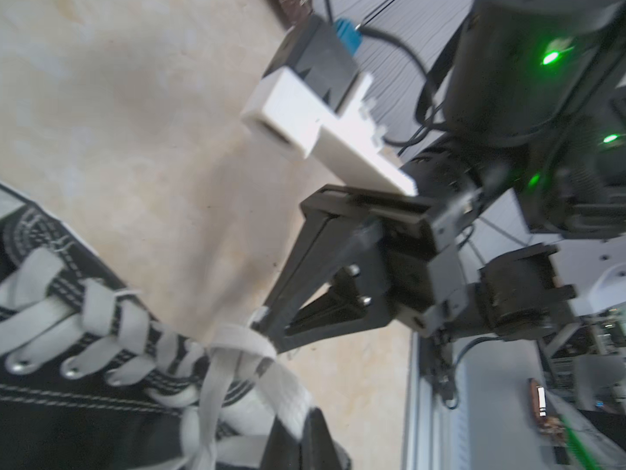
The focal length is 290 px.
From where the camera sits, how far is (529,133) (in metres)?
0.163

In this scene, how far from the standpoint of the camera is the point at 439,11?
1.563 ft

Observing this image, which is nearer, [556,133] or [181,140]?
[556,133]

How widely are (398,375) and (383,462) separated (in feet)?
0.268

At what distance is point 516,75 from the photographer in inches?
5.40

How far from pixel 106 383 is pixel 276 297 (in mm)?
83

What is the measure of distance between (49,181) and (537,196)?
0.920ft

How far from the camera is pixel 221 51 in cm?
28.6

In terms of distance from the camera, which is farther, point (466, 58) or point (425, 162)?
point (425, 162)

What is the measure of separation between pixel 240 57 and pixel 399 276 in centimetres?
27.1

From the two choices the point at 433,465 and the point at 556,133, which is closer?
the point at 556,133

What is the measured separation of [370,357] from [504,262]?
7.40 inches

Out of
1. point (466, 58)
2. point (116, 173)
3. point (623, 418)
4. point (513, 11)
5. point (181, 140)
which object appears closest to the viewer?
point (513, 11)

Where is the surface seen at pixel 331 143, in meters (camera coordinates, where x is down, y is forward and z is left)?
(-0.038, 0.133, -0.008)

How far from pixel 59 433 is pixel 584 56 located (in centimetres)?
25.0

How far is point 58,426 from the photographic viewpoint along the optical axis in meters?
0.100

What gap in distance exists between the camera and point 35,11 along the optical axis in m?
0.169

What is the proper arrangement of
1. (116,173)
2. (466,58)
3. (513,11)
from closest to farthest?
(513,11)
(466,58)
(116,173)

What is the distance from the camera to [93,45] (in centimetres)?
18.9

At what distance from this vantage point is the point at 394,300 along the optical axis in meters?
0.166

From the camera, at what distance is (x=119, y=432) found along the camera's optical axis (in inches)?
4.51

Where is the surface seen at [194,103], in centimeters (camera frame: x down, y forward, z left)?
(-10.0, 23.6, 9.8)

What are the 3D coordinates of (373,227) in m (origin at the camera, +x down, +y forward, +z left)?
(-0.003, 0.146, -0.029)
